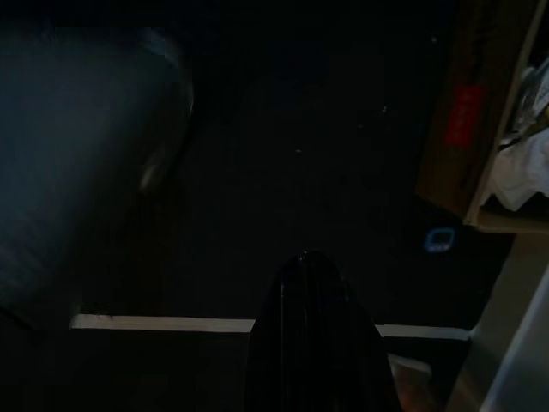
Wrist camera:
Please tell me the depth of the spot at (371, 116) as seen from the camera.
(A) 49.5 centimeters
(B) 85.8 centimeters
(A) 49.5 centimeters

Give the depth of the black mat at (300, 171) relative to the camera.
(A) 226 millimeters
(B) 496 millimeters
(B) 496 millimeters

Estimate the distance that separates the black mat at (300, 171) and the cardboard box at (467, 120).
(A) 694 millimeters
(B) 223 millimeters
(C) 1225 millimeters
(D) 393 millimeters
(B) 223 millimeters

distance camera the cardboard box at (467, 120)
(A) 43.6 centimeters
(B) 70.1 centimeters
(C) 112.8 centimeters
(A) 43.6 centimeters

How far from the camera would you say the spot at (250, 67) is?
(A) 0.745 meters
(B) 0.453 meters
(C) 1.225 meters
(B) 0.453 meters

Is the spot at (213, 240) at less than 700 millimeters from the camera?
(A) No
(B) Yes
(B) Yes

